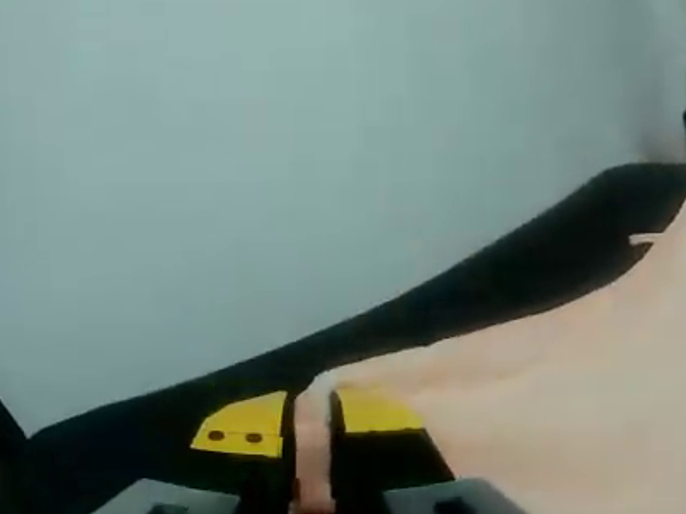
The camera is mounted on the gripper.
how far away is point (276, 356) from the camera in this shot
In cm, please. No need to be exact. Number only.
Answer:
45
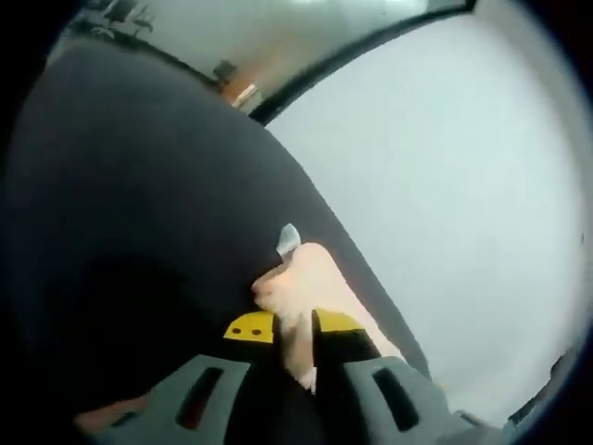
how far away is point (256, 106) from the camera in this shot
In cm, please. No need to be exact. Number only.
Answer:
62
